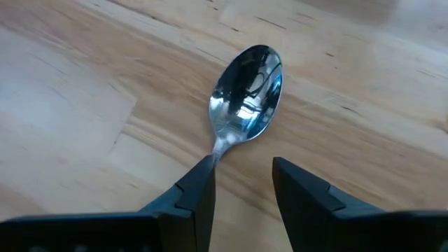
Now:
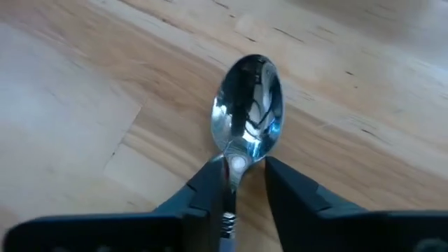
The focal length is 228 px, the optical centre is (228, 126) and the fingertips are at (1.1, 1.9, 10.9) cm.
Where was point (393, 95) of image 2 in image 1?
[372, 73]
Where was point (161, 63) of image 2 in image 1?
[153, 58]
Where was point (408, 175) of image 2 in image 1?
[388, 147]
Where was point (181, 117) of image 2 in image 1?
[174, 105]
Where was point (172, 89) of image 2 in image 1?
[164, 80]
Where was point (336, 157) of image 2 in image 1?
[319, 134]
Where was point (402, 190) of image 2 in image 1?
[382, 162]
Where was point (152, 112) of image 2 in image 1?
[148, 103]
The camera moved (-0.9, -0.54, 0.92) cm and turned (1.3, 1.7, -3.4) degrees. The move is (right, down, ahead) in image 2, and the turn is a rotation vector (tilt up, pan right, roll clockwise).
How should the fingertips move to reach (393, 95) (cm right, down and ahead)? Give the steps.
Same point in image 1: (372, 73)
Lens distortion: small
Corrected for the turn = (372, 73) rotated by (-1.3, -1.7, 3.4) degrees = (365, 88)
Disparity in x = 365 − 393 = -28 px
Pixels from centre = 365 − 228 = 137 px
Depth = (focal length × move right − pixels from centre × move ahead) / disparity = (228 × (-0.9) − 137 × 0.92) / (-28) = (-205.2 − 126.04) / (-28) = -331.24 / (-28) = 11.8 cm
Right of the camera = (x − centre x) × depth / focal length = (393 − 228) × 11.8 / 228 = 8.5 cm
Down from the camera = (y − centre y) × depth / focal length = (95 − 126) × 11.8 / 228 = -1.6 cm
Offset = (right, down, depth) − fingertips = (8.5, -1.6, 11.8) − (1.1, 1.9, 10.9) = (7.4, -3.5, 0.9) cm
Between the fingers? no
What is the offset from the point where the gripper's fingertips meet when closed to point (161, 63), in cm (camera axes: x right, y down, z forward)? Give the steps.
Same point in image 1: (153, 58)
Lens distortion: small
Corrected for the turn = (153, 58) rotated by (-1.3, -1.7, 3.4) degrees = (150, 58)
Disparity in x = 150 − 161 = -11 px
Pixels from centre = 150 − 228 = -78 px
Depth = (focal length × move right − pixels from centre × move ahead) / disparity = (228 × (-0.9) − (-78) × 0.92) / (-11) = (-205.2 − (-71.76)) / (-11) = -133.44 / (-11) = 12.1 cm
Right of the camera = (x − centre x) × depth / focal length = (161 − 228) × 12.1 / 228 = -3.6 cm
Down from the camera = (y − centre y) × depth / focal length = (63 − 126) × 12.1 / 228 = -3.3 cm
Offset = (right, down, depth) − fingertips = (-3.6, -3.3, 12.1) − (1.1, 1.9, 10.9) = (-4.7, -5.2, 1.2) cm
Between the fingers? no
